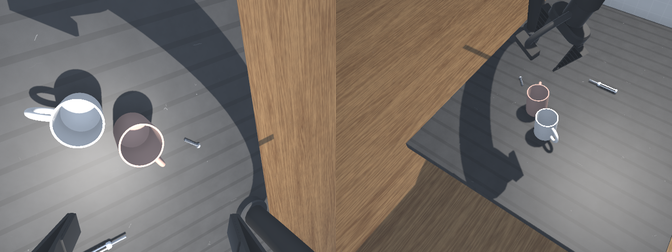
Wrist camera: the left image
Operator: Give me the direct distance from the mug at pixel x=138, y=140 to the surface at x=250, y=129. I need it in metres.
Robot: 0.275 metres
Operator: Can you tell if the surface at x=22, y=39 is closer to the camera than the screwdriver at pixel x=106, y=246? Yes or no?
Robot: yes
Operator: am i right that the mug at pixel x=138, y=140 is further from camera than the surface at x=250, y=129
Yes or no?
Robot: no
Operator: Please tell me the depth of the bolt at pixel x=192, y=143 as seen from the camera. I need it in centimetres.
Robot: 43.9 centimetres
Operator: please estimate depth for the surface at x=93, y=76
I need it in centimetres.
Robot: 34.7 centimetres
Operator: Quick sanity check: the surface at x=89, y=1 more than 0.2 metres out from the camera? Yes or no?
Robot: yes
